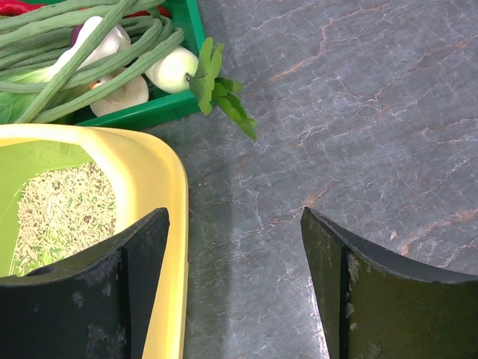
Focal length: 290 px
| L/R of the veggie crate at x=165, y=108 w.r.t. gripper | Left. |
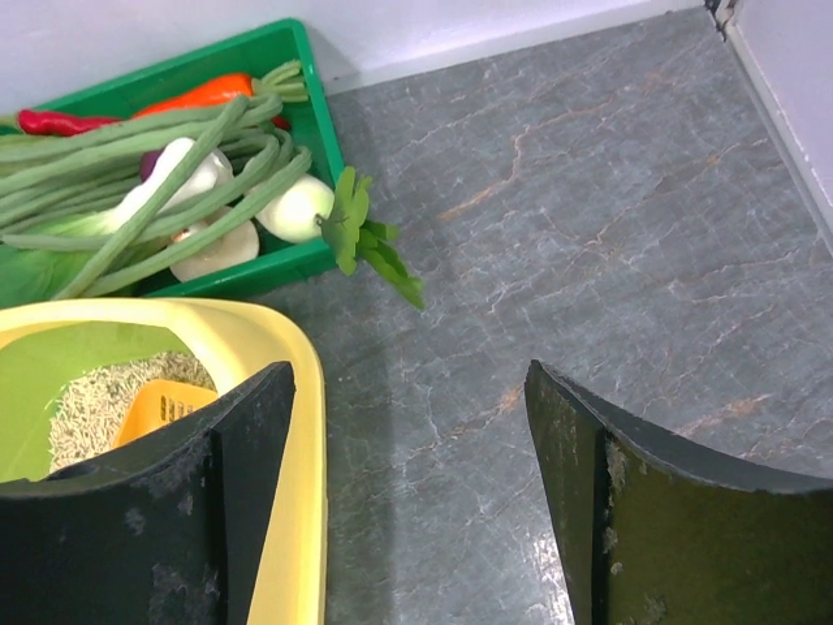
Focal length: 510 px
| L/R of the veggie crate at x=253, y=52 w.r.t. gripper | Left. |
